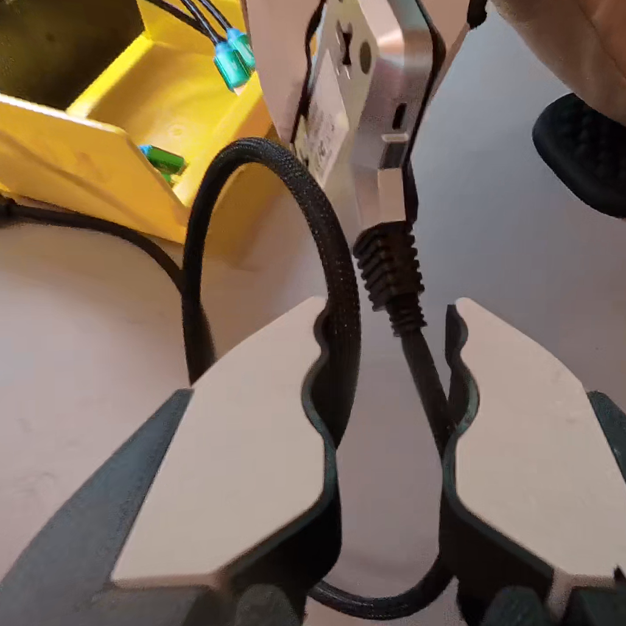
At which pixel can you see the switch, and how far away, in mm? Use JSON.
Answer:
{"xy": [371, 51], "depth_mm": 110}

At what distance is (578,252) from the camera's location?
12.83 inches

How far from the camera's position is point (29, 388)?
0.305 meters

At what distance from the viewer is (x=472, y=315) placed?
0.112 m

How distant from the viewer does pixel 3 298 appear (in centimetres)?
33.7

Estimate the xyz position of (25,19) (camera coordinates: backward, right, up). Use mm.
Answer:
(-360, -176, 186)

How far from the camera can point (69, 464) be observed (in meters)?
0.280

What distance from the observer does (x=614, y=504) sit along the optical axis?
6.4 cm

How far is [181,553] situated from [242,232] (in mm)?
299

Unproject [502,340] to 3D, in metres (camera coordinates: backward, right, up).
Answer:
(-0.103, 0.043, -0.006)

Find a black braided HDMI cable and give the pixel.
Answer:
(333, 260)

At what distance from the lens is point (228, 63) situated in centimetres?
37.3

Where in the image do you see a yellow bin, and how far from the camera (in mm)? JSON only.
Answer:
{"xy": [17, 146], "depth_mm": 309}

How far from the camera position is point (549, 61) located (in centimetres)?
32.7
